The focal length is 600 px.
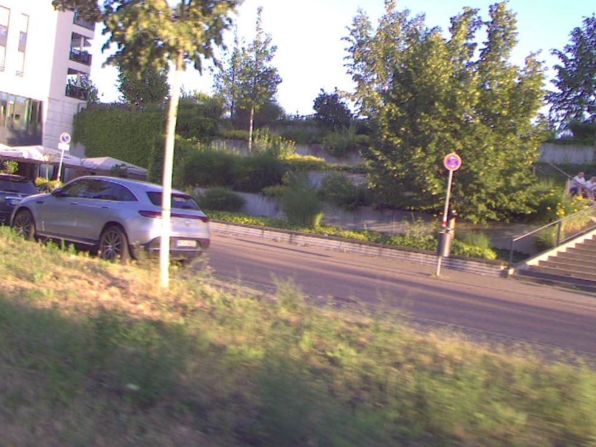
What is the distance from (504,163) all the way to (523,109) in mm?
2274

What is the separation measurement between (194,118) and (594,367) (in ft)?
102

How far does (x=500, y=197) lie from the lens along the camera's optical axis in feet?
59.9

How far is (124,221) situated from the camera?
11.2 metres

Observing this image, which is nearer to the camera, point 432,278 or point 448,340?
point 448,340

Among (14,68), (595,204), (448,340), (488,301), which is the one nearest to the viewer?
(448,340)

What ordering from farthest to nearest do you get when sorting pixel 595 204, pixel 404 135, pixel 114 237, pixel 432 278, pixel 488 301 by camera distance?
pixel 595 204
pixel 404 135
pixel 432 278
pixel 488 301
pixel 114 237

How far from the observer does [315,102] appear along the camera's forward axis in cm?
3119

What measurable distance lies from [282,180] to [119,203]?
13011mm

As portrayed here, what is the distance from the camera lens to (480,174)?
15.7 meters

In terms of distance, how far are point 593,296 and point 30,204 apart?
1355 centimetres

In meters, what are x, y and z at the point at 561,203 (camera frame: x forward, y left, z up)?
(19.32, -8.70, 0.63)

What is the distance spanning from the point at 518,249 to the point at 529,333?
1075 centimetres

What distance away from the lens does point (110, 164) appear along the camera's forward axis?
41232 millimetres

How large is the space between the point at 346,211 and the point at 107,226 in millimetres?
12891

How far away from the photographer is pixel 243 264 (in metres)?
14.7

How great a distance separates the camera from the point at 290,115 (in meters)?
37.2

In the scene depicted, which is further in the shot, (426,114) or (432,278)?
(426,114)

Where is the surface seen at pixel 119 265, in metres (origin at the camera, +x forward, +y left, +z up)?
(10.08, 2.91, -0.67)

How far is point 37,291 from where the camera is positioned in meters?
7.30

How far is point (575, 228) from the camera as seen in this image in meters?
18.8

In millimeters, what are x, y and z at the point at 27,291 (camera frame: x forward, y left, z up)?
(7033, 3068, -749)
